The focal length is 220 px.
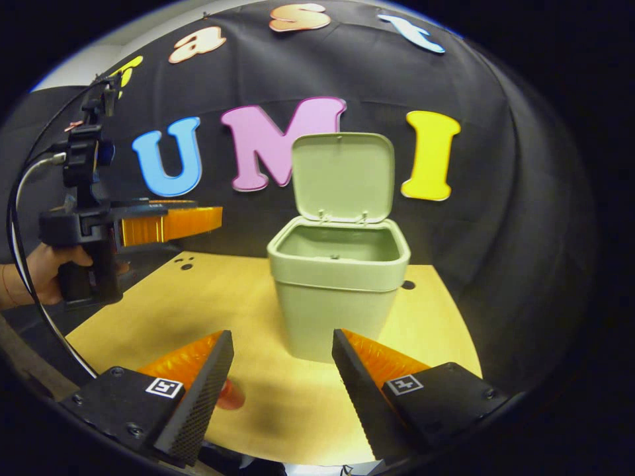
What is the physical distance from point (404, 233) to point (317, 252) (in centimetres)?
33.2

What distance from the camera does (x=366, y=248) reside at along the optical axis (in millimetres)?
474

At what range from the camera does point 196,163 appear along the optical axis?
0.56 meters

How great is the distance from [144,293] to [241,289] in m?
0.39

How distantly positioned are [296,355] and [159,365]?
1.209 feet

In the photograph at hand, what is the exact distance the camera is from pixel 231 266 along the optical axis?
77.2 cm

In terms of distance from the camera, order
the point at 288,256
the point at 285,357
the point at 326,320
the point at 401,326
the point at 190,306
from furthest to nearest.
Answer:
1. the point at 190,306
2. the point at 401,326
3. the point at 285,357
4. the point at 326,320
5. the point at 288,256

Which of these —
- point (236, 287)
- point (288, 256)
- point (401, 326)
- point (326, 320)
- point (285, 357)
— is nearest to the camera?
point (288, 256)

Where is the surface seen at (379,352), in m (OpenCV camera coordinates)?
(0.041, 0.076, 0.106)

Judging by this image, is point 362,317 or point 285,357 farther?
point 285,357

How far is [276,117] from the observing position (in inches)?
18.97

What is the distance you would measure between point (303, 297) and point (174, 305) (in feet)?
1.65

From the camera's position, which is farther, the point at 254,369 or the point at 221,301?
the point at 221,301

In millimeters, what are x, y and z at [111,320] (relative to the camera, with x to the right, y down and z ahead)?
(-648, 308, 377)

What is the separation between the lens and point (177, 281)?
65.7 cm

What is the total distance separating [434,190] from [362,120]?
0.30m

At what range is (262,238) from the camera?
748 millimetres

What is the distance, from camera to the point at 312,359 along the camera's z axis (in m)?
0.37

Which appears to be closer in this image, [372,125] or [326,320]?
[326,320]

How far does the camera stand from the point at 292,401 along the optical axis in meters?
0.27

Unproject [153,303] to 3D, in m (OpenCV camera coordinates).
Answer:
(-0.535, 0.250, 0.511)

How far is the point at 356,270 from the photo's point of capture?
267 millimetres

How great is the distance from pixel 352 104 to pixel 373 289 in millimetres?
505
